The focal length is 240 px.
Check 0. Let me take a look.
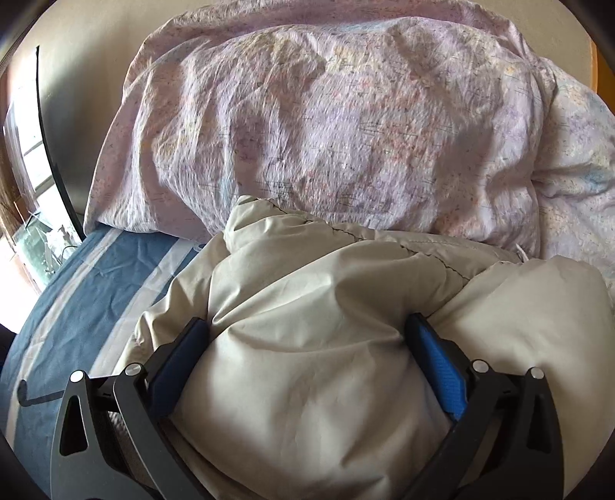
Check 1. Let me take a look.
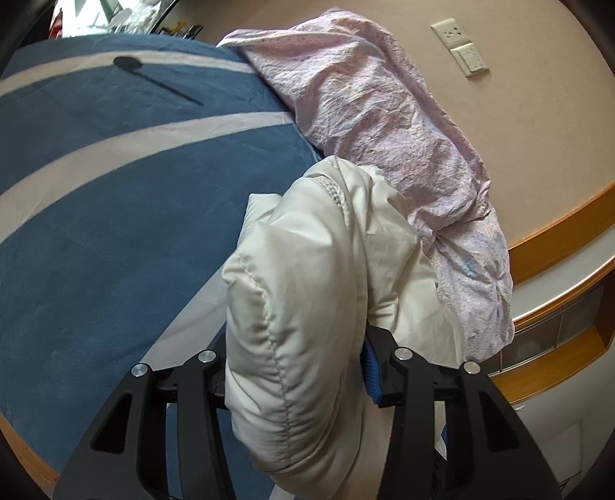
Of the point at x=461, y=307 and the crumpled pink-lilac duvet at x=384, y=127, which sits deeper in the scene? the point at x=461, y=307
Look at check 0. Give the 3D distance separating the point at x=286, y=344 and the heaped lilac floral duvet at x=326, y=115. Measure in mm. about 160 mm
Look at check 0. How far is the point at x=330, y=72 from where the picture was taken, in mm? about 155 mm
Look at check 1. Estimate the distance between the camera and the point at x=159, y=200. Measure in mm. about 139 mm
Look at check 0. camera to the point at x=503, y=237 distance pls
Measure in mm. about 160 mm
